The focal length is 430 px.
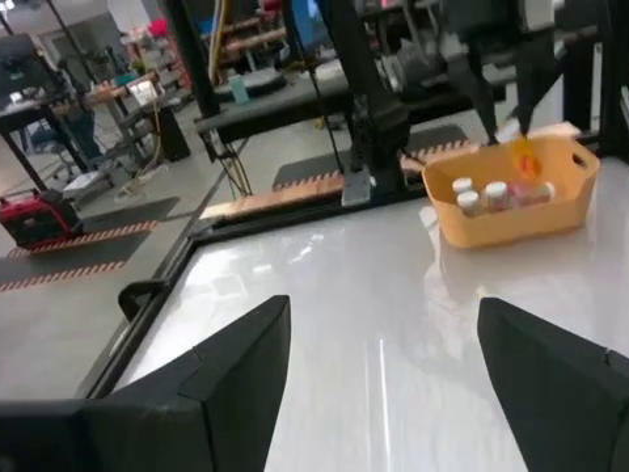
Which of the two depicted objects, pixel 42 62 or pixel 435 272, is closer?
pixel 435 272

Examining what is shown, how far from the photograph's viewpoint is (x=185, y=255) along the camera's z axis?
0.765 m

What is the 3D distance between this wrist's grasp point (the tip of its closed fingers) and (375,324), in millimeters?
389

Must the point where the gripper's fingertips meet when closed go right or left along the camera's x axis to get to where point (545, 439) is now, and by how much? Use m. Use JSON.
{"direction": "right", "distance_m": 0.024}

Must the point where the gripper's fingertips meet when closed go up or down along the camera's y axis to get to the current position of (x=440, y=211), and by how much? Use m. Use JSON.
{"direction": "up", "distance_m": 0.051}

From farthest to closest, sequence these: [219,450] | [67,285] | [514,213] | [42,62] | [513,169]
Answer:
[42,62] > [67,285] > [513,169] > [514,213] > [219,450]

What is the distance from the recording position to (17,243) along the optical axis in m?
3.613

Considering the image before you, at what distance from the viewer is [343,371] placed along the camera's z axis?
441 mm

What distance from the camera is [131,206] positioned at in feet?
12.304

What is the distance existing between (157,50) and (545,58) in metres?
4.597

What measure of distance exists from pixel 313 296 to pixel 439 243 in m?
0.188

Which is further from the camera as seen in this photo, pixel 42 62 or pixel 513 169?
pixel 42 62

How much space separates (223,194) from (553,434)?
3.425 m

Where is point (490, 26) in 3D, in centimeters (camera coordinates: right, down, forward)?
(15.4, -18.3, 35.9)

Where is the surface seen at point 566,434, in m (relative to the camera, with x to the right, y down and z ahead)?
(0.043, 0.034, 0.068)

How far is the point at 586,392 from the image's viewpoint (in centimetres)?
6.2

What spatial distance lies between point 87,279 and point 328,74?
7.937 ft

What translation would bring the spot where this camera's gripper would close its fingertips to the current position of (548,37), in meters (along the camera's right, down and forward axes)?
(0.188, -0.196, 0.250)

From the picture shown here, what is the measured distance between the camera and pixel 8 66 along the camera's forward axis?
3.707m

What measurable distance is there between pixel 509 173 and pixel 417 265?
20.4 centimetres

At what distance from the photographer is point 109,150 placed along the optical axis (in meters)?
4.478

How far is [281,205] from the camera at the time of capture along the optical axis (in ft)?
2.680

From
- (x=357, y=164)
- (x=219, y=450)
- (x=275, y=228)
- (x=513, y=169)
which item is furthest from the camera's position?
(x=357, y=164)

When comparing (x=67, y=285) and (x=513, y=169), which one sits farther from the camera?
(x=67, y=285)

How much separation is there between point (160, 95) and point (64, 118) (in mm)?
873

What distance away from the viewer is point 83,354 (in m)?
2.135

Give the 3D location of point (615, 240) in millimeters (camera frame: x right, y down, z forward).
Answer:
(356, 5, 471)
